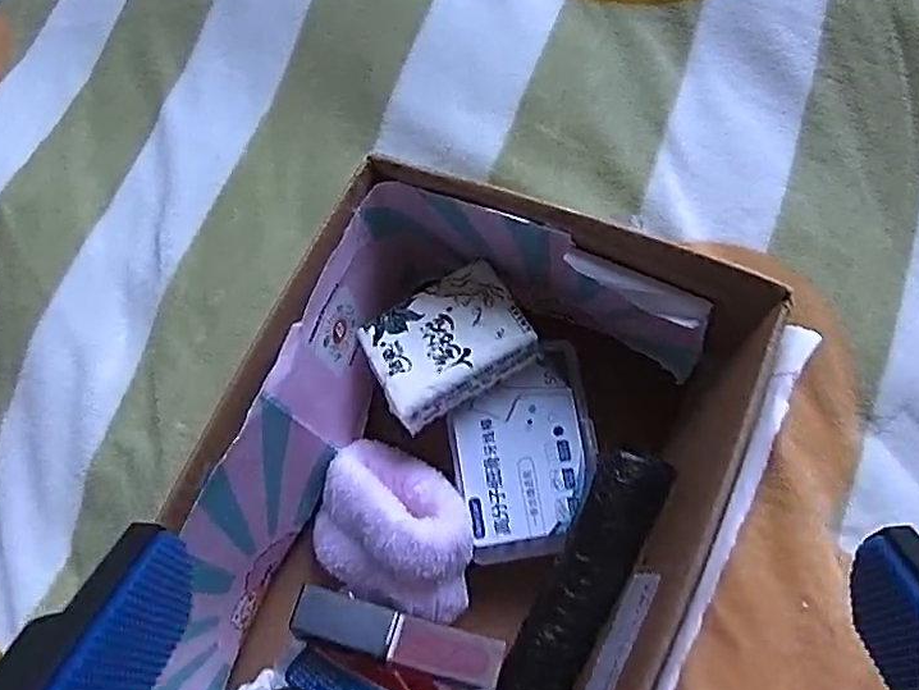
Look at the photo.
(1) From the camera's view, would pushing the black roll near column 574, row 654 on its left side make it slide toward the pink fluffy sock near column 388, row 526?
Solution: No
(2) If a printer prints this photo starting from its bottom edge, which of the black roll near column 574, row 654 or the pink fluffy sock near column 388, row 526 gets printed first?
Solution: The black roll
